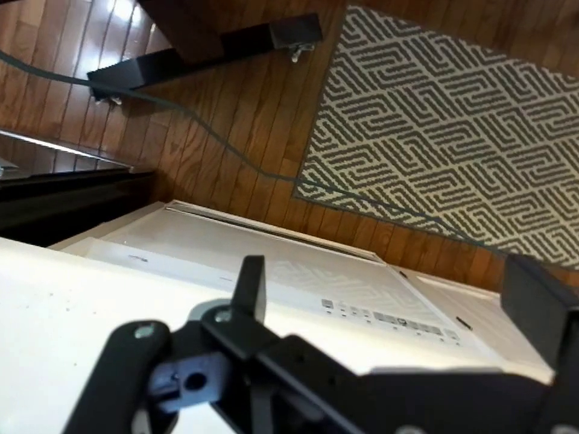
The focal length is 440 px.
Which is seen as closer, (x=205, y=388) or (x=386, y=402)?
(x=386, y=402)

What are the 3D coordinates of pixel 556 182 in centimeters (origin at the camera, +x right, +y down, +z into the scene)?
(84.9, -10.8, 138.2)

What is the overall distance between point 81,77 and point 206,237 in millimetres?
696

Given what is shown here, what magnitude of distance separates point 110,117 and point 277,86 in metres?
0.48

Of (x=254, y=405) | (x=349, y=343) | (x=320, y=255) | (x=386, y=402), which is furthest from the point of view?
(x=320, y=255)

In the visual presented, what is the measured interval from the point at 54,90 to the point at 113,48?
0.656 feet

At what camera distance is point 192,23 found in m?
0.81

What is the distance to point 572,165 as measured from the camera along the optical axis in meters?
1.38

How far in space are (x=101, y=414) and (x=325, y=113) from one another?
1.27 m

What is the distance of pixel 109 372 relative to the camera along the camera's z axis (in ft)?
0.31

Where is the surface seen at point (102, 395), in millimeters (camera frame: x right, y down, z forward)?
(-37, 35, 88)

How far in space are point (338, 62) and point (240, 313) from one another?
49.86 inches

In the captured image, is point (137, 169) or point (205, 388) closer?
point (205, 388)

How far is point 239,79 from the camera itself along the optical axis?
4.172 ft

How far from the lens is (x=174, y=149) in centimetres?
128.6

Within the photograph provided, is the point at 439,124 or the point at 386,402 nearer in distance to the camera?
the point at 386,402

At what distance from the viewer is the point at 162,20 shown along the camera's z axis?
2.481 feet

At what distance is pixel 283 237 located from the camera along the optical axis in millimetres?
1151

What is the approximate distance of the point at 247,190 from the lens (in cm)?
131.7

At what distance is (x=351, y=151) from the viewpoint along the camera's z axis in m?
1.32

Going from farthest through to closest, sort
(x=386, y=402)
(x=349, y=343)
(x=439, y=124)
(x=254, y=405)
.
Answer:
(x=439, y=124) > (x=349, y=343) > (x=254, y=405) > (x=386, y=402)

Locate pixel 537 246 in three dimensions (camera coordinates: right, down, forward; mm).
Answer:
(799, 96, 1407)

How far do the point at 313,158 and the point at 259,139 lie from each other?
169mm
